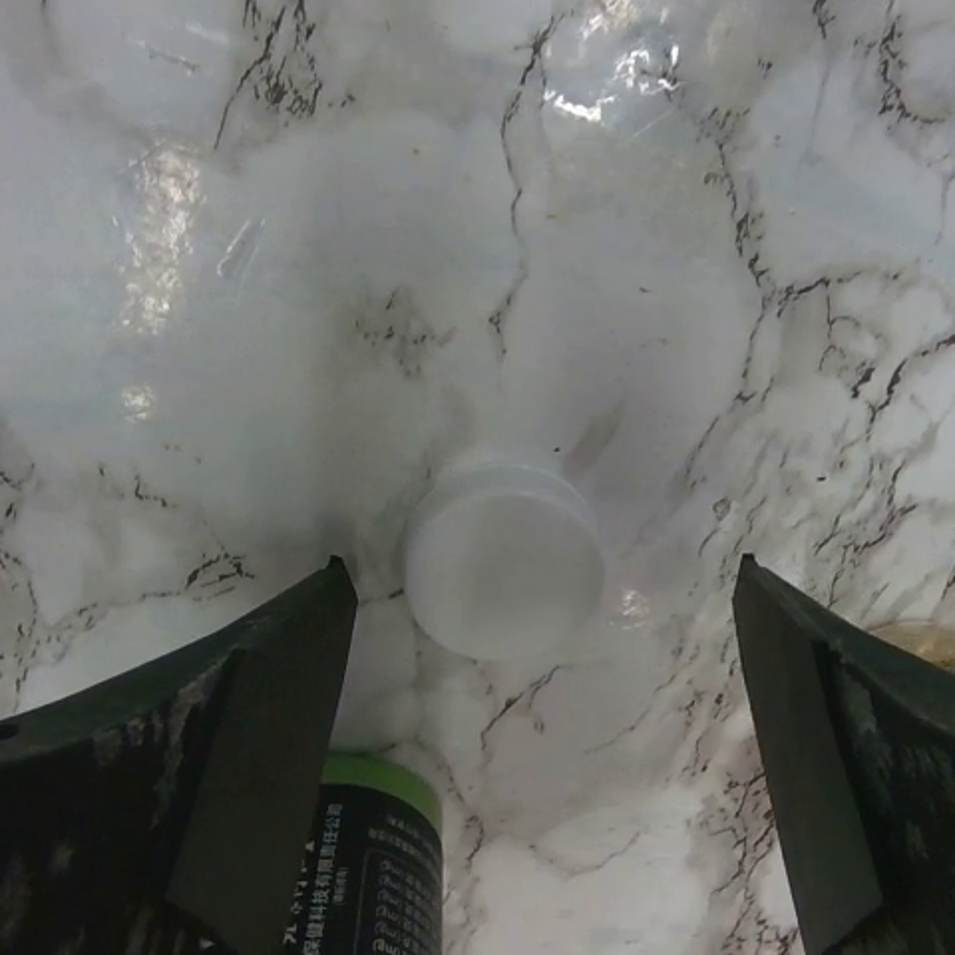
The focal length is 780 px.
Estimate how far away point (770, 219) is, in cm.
13.7
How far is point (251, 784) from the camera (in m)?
0.101
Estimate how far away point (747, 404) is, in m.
0.152
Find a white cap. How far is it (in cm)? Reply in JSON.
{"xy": [498, 560], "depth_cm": 14.7}
